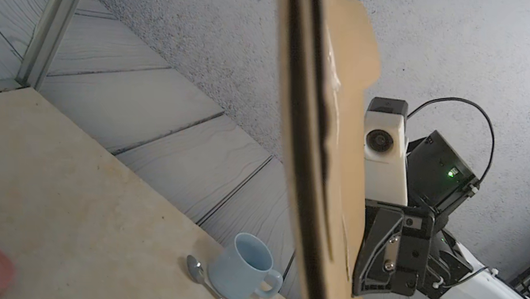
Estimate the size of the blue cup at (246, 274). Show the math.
True size ~ 11.6 cm
Opposite edges: (227, 298), (268, 250)
Apparent size = sqrt((268 - 227)**2 + (298 - 250)**2) = 63 px
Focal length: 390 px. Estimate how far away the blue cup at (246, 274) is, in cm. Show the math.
Depth = focal length * true size / apparent size = 390 * 11.6 / 63 = 71.8 cm
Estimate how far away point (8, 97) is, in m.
0.697
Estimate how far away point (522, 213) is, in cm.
75.3
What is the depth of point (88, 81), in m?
0.777
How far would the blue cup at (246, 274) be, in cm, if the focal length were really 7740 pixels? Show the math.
Depth = focal length * true size / apparent size = 7740 * 11.6 / 63 = 1425.1 cm
